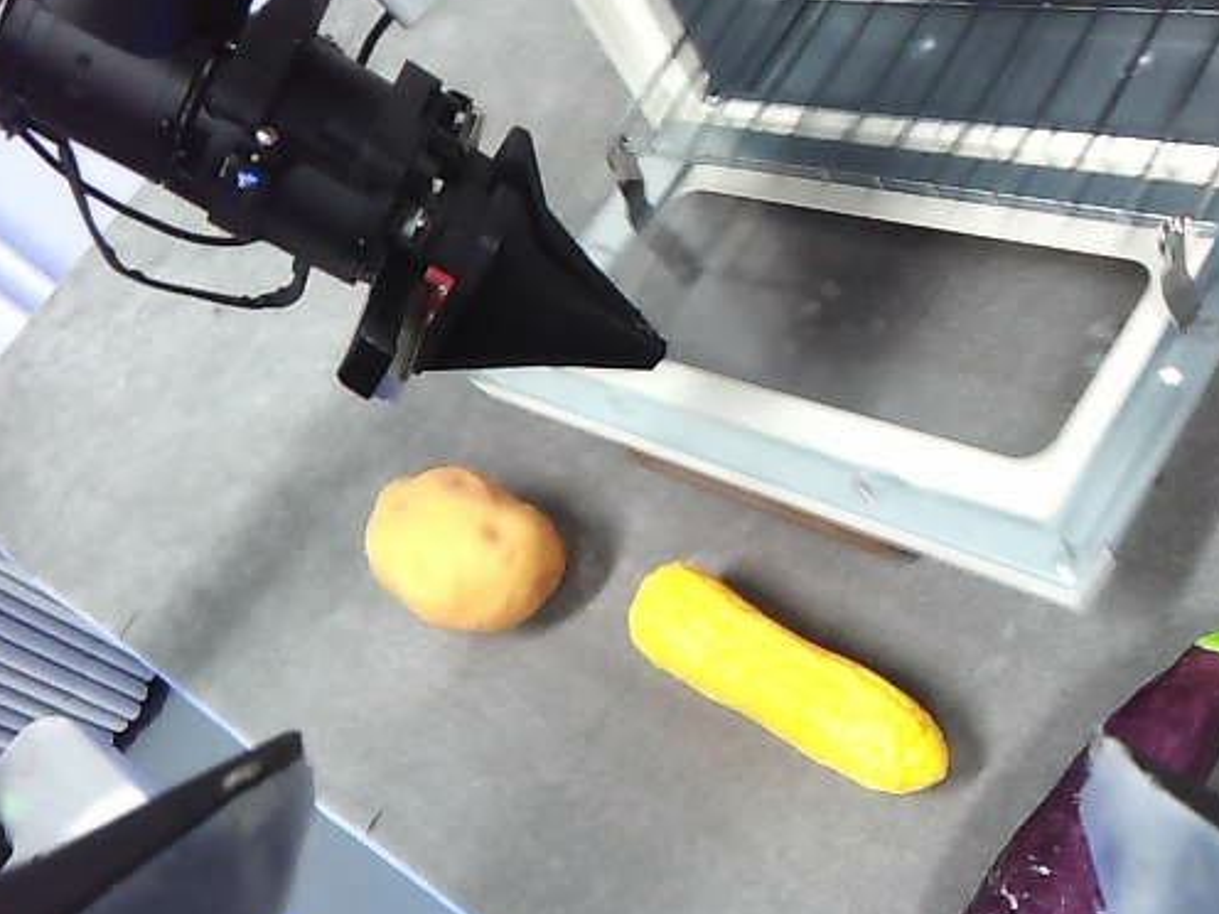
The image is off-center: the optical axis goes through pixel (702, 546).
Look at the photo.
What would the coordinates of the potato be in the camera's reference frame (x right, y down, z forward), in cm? (-9.2, 0.2, 43.3)
